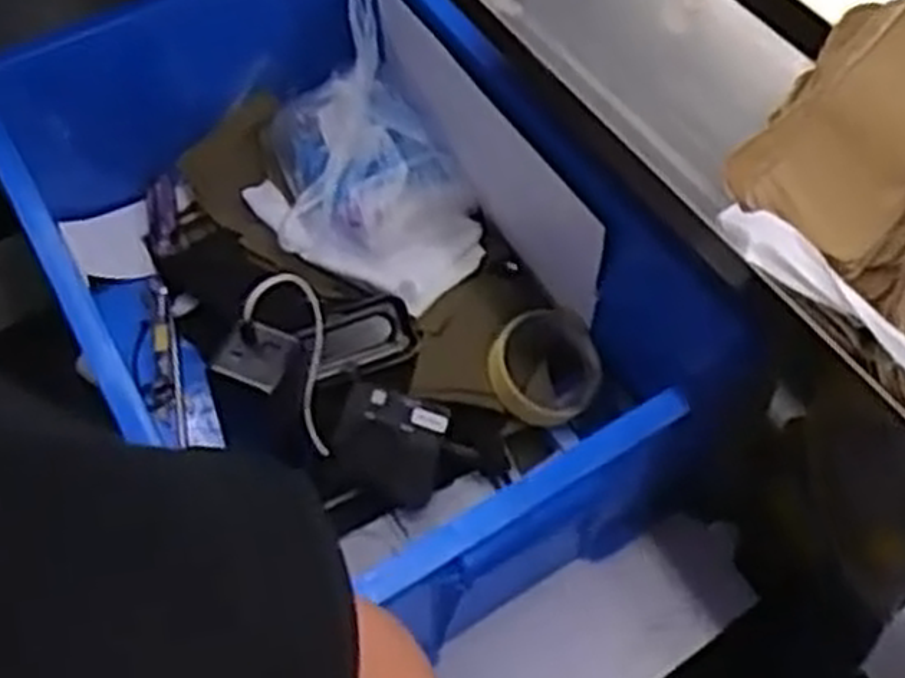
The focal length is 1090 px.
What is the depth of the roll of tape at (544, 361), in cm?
81.1
